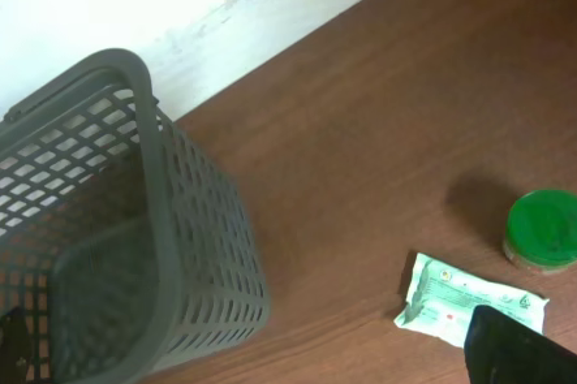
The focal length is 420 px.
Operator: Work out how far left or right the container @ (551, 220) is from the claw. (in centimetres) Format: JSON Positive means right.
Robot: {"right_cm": 26.1}
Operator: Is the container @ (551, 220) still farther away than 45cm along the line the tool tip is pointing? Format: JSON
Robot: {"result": false}
